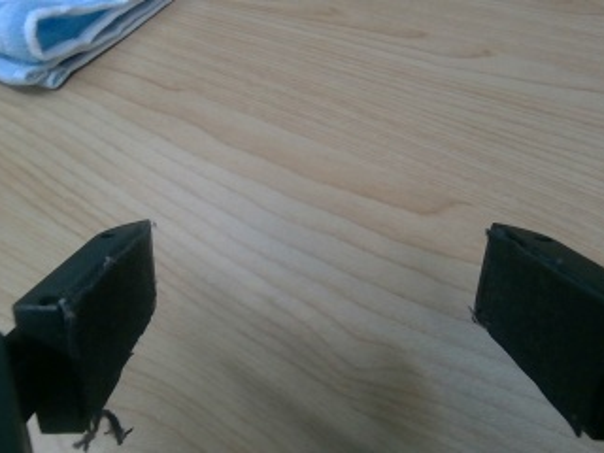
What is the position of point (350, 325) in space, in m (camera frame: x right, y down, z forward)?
(0.015, 0.031, 0.131)

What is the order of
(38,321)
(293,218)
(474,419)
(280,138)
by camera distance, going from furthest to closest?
(280,138), (293,218), (474,419), (38,321)

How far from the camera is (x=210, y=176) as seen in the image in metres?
0.163

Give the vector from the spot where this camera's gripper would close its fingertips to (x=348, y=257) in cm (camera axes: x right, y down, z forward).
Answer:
(1.5, 0.4, 3.1)

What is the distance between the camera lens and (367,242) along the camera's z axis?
148 mm

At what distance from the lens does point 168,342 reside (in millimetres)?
126

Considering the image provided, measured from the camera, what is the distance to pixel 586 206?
15.8 centimetres

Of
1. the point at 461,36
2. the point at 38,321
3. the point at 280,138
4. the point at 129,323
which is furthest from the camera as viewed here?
the point at 461,36

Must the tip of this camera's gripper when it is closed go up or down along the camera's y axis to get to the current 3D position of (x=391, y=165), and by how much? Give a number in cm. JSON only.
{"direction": "up", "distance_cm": 3.1}

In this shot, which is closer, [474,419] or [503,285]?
[503,285]

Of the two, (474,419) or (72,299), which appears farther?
(474,419)

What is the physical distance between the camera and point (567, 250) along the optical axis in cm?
8.3

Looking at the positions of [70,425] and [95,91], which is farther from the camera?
[95,91]

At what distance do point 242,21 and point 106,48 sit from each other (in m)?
0.074

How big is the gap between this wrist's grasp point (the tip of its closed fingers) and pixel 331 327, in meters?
0.032

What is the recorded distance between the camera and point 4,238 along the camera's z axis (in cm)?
14.6

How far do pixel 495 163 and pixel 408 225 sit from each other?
0.160ft

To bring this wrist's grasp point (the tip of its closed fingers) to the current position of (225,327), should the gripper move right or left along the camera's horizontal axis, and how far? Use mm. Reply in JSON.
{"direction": "left", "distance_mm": 26}

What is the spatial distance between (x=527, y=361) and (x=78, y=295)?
84 millimetres

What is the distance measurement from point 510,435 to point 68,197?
16.9cm

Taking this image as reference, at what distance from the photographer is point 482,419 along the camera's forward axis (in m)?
0.117

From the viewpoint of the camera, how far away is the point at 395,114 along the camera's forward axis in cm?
18.4

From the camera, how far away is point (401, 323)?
0.432 feet

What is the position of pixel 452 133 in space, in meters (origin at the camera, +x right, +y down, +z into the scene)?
(0.063, -0.040, 0.178)

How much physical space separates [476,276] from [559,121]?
90 millimetres

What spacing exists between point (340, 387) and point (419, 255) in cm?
5.3

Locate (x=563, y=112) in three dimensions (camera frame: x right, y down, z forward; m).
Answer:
(0.113, -0.050, 0.185)
